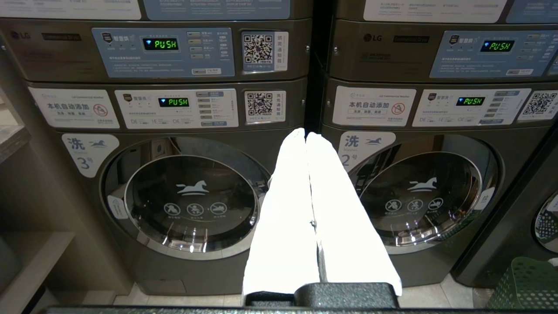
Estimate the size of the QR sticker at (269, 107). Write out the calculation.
Real size ≈ 9.8 cm
Endpoints: (245, 107), (284, 107)
Apparent size = 284 - 245 = 39 px
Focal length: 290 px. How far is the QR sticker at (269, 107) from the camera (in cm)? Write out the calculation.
Distance from the camera = focal length · real size / apparent size = 290 · 9.8 / 39 = 72.9 cm
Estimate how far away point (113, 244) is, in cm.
110.5
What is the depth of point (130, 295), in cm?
128.8
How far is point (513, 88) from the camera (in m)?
0.694
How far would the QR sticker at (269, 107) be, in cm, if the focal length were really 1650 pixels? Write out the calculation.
Distance from the camera = focal length · real size / apparent size = 1650 · 9.8 / 39 = 414.6 cm
